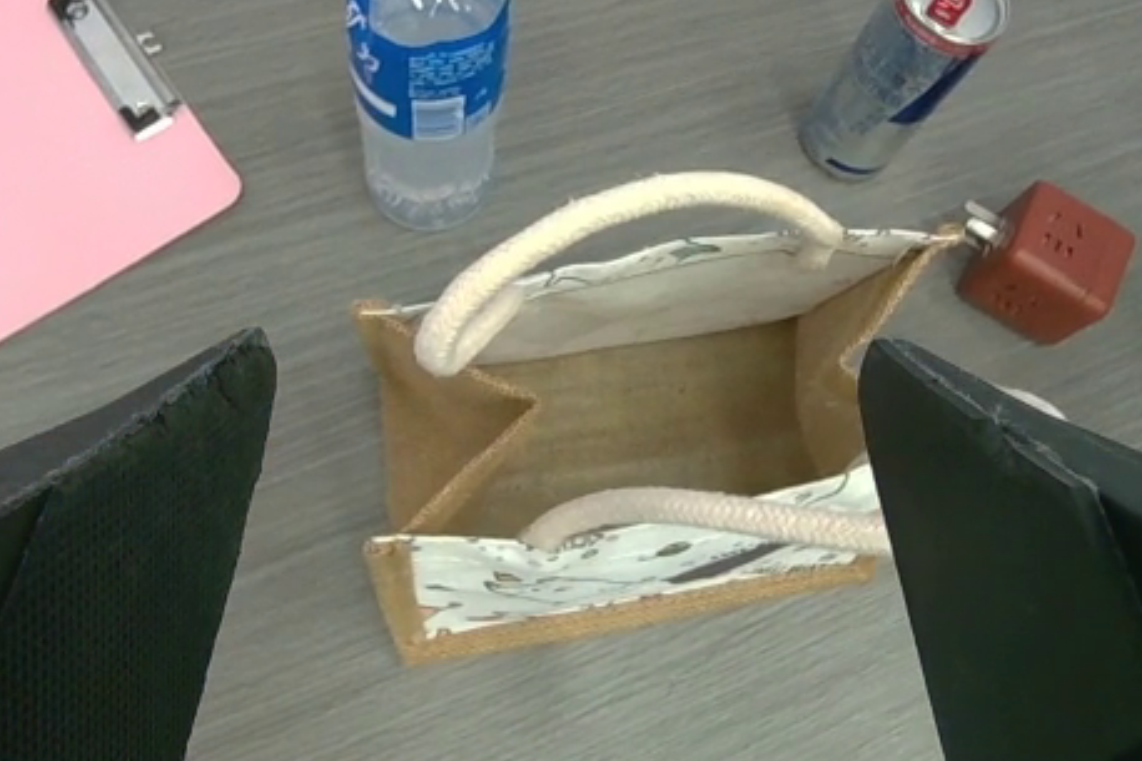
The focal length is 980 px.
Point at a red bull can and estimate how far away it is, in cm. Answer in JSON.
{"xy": [936, 23], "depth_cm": 42.7}
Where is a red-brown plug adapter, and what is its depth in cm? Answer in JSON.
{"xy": [1048, 273], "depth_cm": 47.1}
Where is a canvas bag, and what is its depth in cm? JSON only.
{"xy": [686, 360], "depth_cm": 48.2}
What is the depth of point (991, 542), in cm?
10.5
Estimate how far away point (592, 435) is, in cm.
45.9
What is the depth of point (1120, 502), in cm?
8.3
